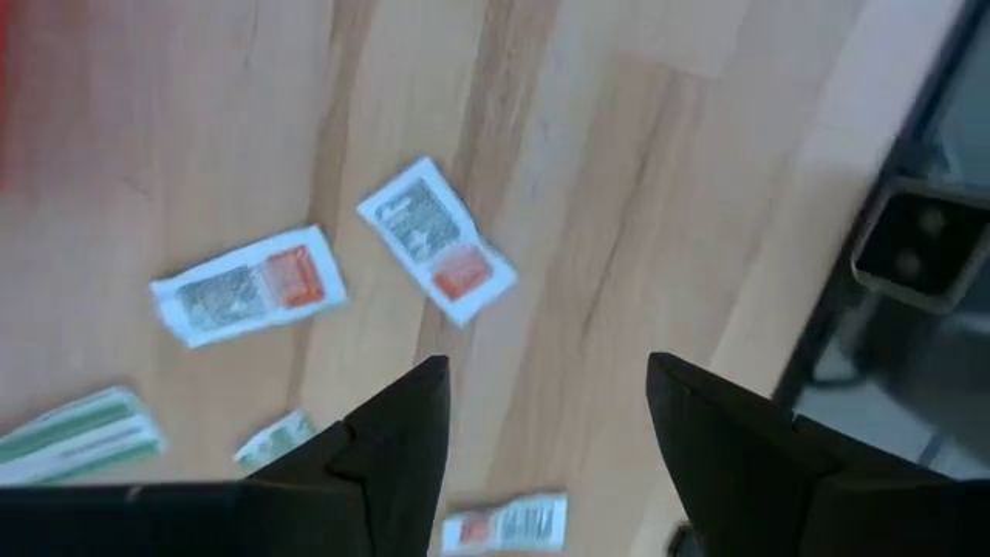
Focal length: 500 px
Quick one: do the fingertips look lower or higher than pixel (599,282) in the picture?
Lower.
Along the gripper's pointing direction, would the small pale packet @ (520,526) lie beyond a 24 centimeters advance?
No.
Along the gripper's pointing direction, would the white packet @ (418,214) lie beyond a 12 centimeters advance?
No.
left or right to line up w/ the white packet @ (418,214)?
Left.
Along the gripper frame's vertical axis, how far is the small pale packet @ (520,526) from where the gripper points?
Down: 14.5 centimeters.
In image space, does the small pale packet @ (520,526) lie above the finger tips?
No.
